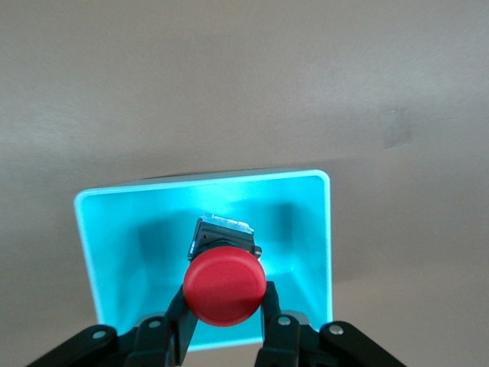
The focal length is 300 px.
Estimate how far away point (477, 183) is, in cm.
25.7
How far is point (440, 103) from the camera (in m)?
0.241
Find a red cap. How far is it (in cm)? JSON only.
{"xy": [225, 282], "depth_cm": 13.4}
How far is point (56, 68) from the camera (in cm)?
21.2
